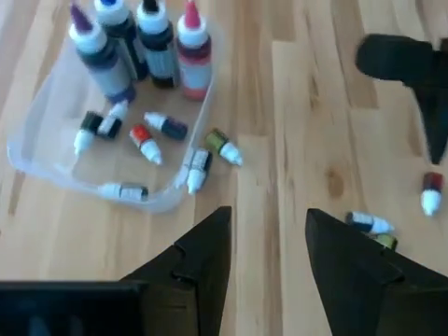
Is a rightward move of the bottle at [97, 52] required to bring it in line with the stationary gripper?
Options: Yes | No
Yes
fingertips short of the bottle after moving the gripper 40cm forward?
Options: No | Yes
No
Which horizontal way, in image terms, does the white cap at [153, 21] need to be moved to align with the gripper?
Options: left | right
right
